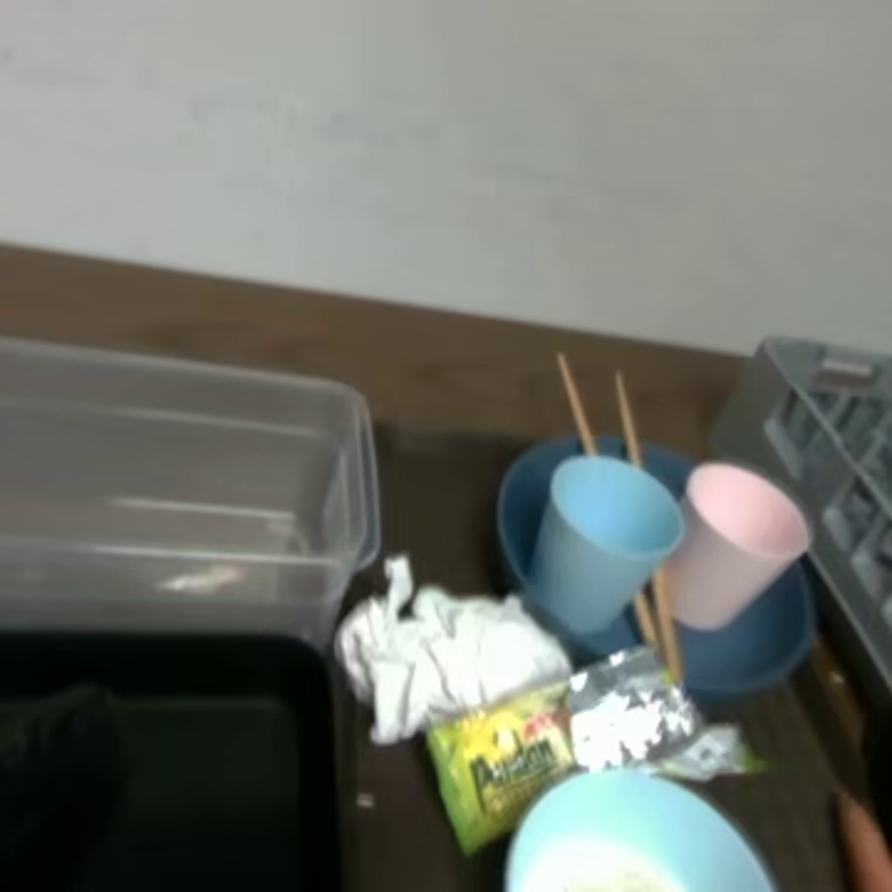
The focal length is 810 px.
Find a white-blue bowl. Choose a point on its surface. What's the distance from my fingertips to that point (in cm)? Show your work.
Where the fingertips would meet: at (488, 732), depth ≈ 9.5 cm
White-blue bowl: at (615, 813), depth ≈ 36.7 cm
Forward = object depth - fingertip depth = 36.7 - 9.5 = 27.2 cm
Right of the fingertips ≈ 5.5 cm
Down from the fingertips ≈ 13.4 cm
Straight-line distance = √(forward² + right² + down²) = √(27.2² + 5.5² + 13.4²) = 30.8 cm
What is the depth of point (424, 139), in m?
0.626
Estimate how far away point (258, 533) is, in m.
0.467
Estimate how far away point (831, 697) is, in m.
0.482
